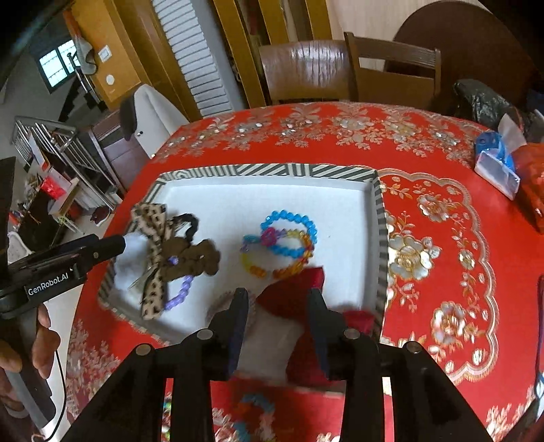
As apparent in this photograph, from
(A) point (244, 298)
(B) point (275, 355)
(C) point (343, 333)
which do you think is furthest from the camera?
(B) point (275, 355)

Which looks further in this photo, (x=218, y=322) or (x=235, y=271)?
(x=235, y=271)

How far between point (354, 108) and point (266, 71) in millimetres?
538

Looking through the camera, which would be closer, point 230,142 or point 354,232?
point 354,232

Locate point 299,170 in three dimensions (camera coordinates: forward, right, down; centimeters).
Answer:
(24.2, 3.0, -8.6)

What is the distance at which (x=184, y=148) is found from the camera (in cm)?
41.1

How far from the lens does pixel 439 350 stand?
13.3cm

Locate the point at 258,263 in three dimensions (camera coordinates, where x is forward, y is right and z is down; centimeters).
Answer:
(21.9, -1.7, 2.3)

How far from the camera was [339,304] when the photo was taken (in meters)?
0.181

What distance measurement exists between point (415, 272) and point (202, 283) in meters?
0.230

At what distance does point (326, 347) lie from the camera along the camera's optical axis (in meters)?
0.073

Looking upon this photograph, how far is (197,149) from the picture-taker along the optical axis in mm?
389

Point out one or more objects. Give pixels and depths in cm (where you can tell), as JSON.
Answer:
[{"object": "blue bead bracelet", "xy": [291, 216]}, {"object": "red bow", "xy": [296, 289], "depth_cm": 18.0}, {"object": "multicoloured bead bracelet", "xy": [272, 258]}]

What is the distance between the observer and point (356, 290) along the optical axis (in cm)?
18.4

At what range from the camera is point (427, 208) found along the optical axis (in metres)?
0.212

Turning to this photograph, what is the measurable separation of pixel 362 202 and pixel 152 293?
26.3 centimetres

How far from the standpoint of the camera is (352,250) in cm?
20.6

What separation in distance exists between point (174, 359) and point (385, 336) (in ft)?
0.566
